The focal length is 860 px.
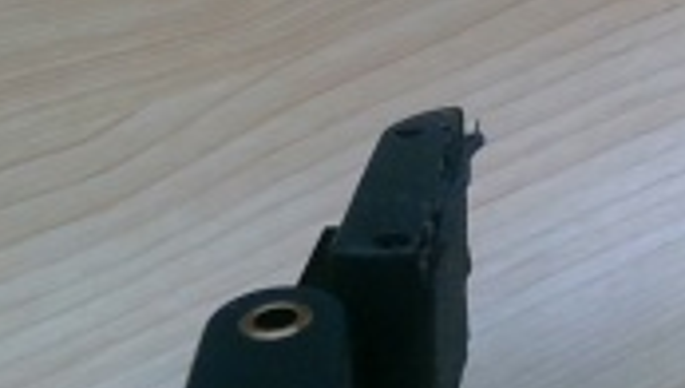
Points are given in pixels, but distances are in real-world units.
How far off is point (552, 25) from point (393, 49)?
0.04 metres

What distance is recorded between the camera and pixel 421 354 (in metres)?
0.08

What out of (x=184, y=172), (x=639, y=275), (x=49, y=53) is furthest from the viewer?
(x=49, y=53)

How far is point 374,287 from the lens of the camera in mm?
75

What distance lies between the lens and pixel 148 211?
17.8 cm

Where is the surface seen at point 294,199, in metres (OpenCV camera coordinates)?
(-0.008, 0.001, 0.175)

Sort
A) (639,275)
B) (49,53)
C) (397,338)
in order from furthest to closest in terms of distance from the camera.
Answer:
1. (49,53)
2. (639,275)
3. (397,338)

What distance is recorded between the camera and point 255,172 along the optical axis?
0.590 feet

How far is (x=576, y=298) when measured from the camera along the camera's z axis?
0.15 metres

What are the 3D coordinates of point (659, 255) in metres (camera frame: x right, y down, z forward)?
(0.059, 0.012, 0.155)

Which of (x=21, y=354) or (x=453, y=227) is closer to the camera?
(x=453, y=227)

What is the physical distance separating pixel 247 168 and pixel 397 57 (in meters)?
0.04

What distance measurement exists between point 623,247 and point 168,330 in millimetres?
84

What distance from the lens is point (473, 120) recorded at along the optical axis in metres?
0.18

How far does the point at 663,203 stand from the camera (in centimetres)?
16.1

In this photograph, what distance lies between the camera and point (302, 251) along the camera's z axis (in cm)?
16.8

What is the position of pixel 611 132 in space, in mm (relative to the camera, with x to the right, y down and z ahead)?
(56, -13, 172)

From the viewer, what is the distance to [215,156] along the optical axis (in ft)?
0.60

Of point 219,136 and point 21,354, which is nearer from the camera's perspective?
point 21,354

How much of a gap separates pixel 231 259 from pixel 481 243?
47 millimetres

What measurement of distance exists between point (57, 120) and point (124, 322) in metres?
0.05

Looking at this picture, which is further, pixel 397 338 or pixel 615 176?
pixel 615 176

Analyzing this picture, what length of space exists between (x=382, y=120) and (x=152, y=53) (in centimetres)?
5.7
